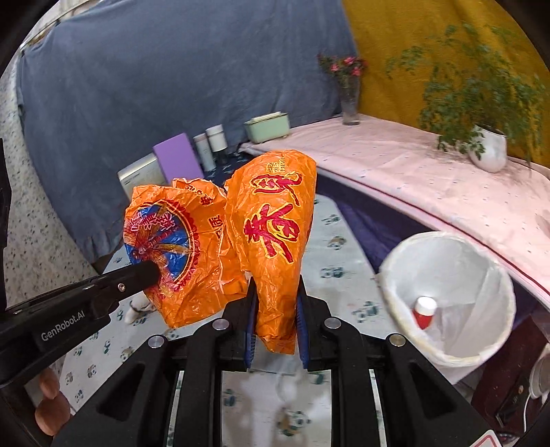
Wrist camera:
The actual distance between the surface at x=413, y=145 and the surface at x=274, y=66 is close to 77.4 centimeters.
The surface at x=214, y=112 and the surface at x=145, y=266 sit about 99.2 centimeters from each other.
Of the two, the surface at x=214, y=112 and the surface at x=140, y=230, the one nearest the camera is the surface at x=140, y=230.
